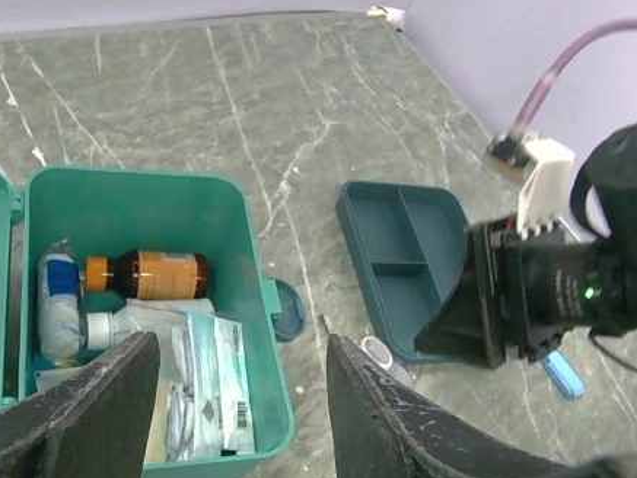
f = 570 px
Given 16 centimeters, is the point at column 579, row 274 nearer the camera than that? Reply YES or NO.

NO.

What is the depth value of the point at column 467, row 31? Reply in plain English.

Somewhere near 92 centimeters.

What's the distance from my viewpoint to the point at column 414, row 214? Reply in plain English.

It's roughly 69 centimeters from the lens.

Which one is closer up, the point at column 526, row 86 or the point at column 624, row 290? Reply in plain English.

Closer: the point at column 624, row 290

Let me know how far beyond the point at column 32, row 367 the point at column 411, row 194 sits along the viewing direction. Reply in plain English.

Looks like 31 centimeters.

What's the length of the vector from the point at column 467, row 31 to the point at column 624, row 290? Reply in plain English.

Roughly 67 centimeters in a straight line.

